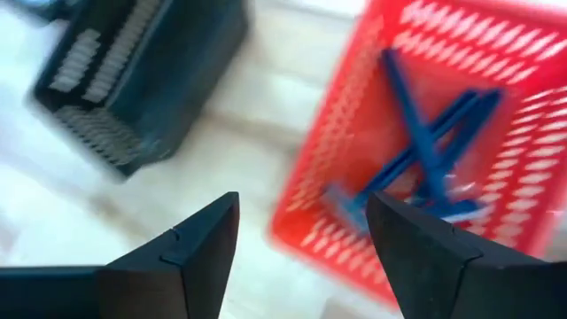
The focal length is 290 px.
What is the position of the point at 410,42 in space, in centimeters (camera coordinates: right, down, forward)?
(8.0, -7.2, 17.9)

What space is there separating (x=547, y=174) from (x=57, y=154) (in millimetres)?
362

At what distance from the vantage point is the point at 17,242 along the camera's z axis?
275 mm

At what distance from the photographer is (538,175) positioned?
0.14 metres

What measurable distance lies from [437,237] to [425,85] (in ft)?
0.47

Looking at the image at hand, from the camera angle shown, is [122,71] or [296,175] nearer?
[296,175]

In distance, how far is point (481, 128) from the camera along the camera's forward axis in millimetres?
170

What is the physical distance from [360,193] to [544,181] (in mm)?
91

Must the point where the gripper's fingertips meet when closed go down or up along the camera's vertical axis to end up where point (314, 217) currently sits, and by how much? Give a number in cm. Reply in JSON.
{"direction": "down", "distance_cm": 1.9}

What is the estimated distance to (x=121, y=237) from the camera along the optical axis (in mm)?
244

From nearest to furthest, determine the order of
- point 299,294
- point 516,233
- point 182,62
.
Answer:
point 516,233 → point 299,294 → point 182,62

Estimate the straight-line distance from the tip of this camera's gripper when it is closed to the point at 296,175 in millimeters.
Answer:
45

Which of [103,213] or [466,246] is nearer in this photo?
[466,246]

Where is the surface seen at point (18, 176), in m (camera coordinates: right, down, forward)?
(-0.260, 0.018, 0.282)

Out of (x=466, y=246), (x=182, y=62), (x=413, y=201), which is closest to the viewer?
(x=466, y=246)

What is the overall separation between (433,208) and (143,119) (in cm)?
22.9

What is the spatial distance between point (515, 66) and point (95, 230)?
0.33 metres

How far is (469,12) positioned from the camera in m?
0.14

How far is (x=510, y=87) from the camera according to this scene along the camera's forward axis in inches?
6.71

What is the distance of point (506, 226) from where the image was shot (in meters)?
0.14

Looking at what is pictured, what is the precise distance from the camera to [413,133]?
0.17 metres

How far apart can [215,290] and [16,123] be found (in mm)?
330

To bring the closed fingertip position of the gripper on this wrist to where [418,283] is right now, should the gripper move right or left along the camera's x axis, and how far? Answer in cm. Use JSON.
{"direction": "right", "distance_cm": 2.8}

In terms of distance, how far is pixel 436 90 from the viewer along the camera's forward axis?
0.603 feet

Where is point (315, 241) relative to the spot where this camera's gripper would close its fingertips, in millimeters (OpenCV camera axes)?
(8, 28, 54)

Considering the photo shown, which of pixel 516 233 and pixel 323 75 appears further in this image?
pixel 323 75

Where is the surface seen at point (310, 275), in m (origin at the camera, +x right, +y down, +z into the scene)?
(0.020, 0.081, 0.201)
